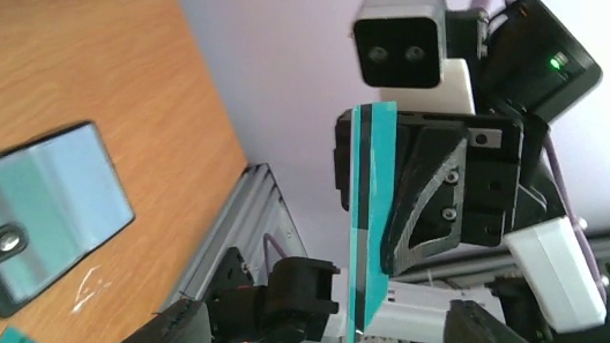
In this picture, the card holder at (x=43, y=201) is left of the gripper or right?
Left.

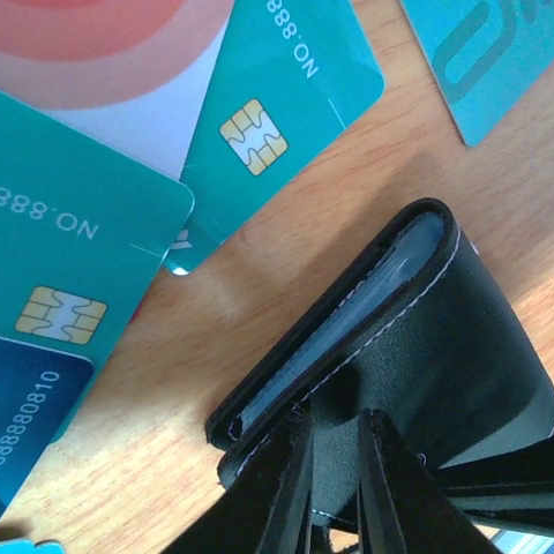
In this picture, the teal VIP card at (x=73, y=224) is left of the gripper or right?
Left.

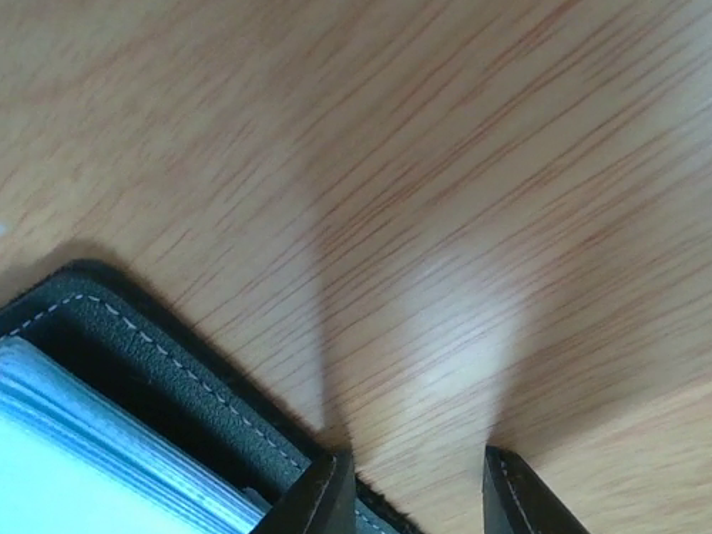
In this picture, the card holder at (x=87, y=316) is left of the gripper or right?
Left.

